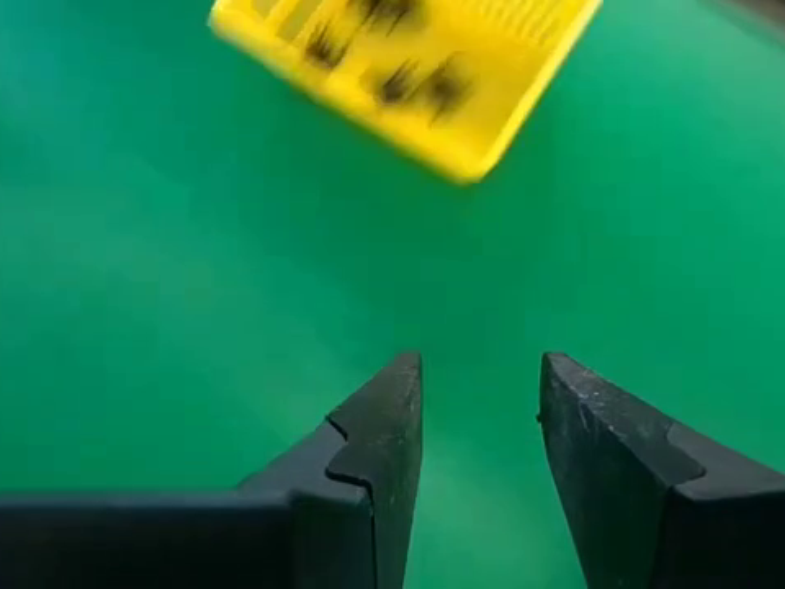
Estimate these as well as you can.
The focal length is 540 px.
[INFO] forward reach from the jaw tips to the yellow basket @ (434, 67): 22 centimetres.
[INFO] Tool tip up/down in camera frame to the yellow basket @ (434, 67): Up.
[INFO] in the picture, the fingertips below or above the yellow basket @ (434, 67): Below.
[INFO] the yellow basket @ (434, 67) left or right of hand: Left.
